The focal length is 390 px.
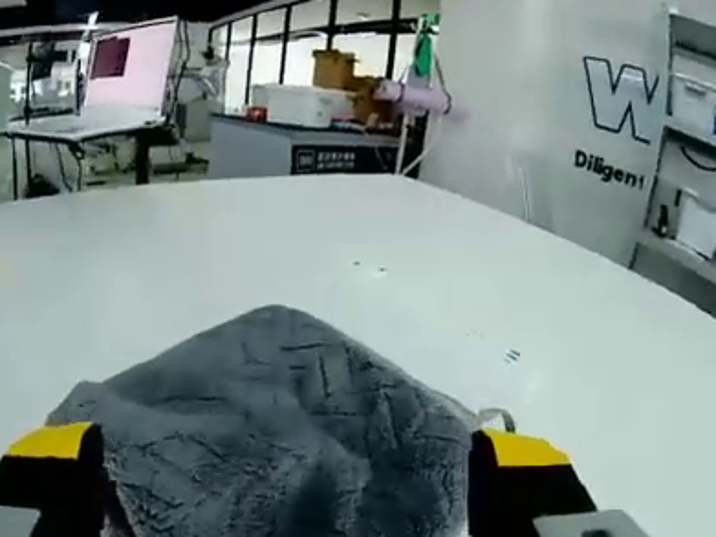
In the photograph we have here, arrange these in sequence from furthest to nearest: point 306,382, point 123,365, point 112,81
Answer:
point 112,81
point 123,365
point 306,382

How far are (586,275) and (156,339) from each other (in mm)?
694

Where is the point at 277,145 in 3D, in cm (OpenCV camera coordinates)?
(-48.8, -76.6, 229.2)

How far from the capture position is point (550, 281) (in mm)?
575

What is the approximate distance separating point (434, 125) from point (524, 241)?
2.169m

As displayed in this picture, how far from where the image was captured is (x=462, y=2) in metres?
2.247

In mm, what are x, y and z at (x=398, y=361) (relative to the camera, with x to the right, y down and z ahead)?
(37, 81, 332)

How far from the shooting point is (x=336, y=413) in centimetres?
18.0

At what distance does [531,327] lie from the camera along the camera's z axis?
431 mm

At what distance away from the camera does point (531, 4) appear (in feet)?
6.387

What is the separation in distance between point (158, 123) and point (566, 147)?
2.401 metres

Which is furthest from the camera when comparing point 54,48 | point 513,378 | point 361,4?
point 361,4

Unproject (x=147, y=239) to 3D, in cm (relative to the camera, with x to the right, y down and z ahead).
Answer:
(-28.3, -3.8, 46.7)

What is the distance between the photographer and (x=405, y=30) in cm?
336.5

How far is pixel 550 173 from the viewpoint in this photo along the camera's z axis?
7.619 feet

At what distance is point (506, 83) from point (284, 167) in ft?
5.284

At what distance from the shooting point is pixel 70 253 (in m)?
0.387

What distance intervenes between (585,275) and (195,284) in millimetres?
648

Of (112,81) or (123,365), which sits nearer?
(123,365)

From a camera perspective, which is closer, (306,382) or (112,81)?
(306,382)

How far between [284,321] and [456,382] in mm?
170

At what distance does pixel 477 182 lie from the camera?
2586 millimetres

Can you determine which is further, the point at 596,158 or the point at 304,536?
the point at 596,158
